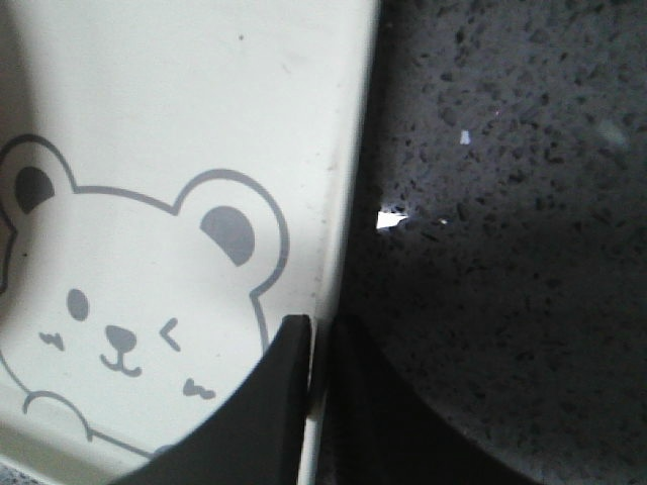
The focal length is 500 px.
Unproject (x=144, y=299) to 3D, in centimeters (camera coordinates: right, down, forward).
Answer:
(-5.3, 2.2, 15.1)

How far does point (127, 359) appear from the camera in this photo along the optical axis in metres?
0.157

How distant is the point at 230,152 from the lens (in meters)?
0.130

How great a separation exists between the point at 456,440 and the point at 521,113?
0.222ft

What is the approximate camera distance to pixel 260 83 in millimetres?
123

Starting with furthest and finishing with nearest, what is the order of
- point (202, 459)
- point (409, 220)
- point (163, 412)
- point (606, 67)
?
point (163, 412) → point (409, 220) → point (606, 67) → point (202, 459)

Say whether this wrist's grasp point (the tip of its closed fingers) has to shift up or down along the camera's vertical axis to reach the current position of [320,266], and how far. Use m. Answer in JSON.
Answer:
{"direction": "up", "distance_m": 0.020}

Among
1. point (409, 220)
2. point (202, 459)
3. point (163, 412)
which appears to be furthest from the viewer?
point (163, 412)

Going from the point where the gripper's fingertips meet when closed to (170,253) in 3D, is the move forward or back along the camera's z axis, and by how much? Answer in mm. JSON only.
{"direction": "forward", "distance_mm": 24}

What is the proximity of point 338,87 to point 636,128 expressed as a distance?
0.201 feet

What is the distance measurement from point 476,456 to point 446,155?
2.61 inches

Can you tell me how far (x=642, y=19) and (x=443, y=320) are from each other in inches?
2.91

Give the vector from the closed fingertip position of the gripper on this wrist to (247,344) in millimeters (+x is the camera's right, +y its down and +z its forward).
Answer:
(-21, 3, 20)

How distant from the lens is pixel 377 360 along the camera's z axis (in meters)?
0.094

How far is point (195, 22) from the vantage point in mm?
127

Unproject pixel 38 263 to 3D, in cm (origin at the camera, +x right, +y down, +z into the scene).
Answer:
(-9.2, 1.2, 16.4)

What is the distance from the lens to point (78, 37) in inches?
5.59

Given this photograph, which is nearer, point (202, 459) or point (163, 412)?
point (202, 459)

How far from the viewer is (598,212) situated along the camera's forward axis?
0.102m

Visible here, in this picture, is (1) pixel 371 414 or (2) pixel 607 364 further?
(2) pixel 607 364

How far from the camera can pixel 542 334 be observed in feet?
0.366

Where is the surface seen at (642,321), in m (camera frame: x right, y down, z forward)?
(0.065, 0.019, 0.103)

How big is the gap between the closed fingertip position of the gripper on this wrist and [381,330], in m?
0.017

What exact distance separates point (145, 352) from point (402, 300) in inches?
3.25

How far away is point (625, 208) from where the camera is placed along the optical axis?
0.329ft

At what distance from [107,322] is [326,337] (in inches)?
3.17
